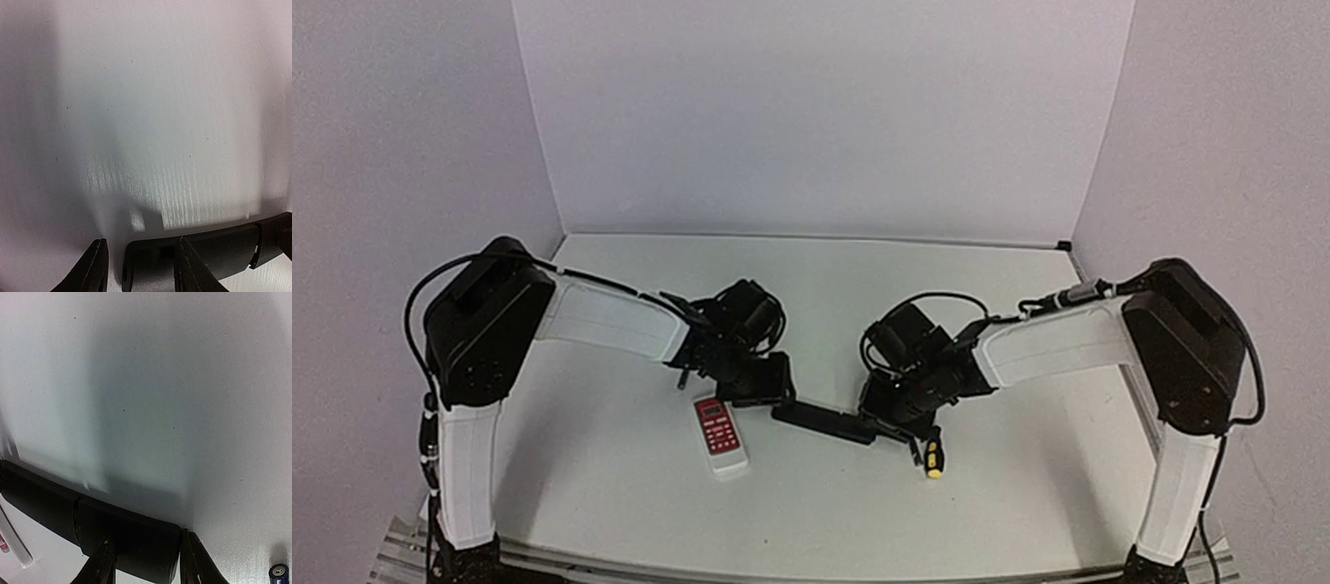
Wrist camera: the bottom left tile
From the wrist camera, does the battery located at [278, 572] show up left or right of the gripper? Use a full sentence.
For alignment with the battery located at [278, 572], the direction of travel is right.
